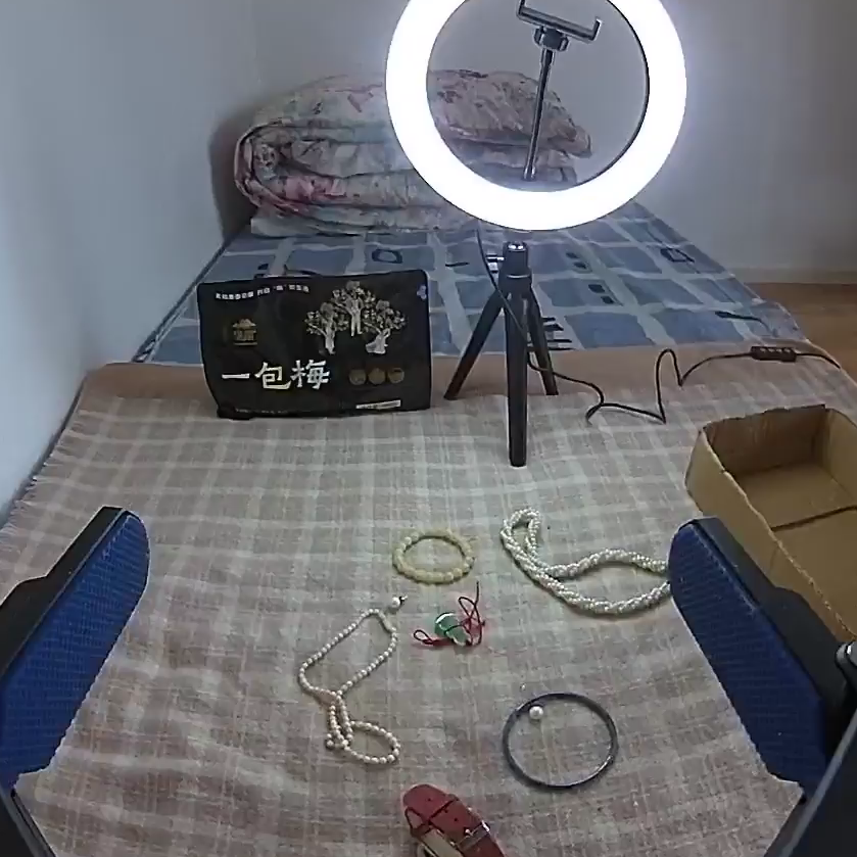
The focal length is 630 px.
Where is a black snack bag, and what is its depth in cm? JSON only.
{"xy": [306, 345], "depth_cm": 62.6}
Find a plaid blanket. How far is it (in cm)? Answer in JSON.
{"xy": [193, 779], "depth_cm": 28.2}
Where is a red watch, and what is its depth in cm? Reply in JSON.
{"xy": [448, 829], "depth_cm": 22.7}
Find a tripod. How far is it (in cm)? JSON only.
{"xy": [522, 323], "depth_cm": 57.8}
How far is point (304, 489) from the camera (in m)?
0.540
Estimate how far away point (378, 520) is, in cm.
50.3
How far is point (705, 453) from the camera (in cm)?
46.6
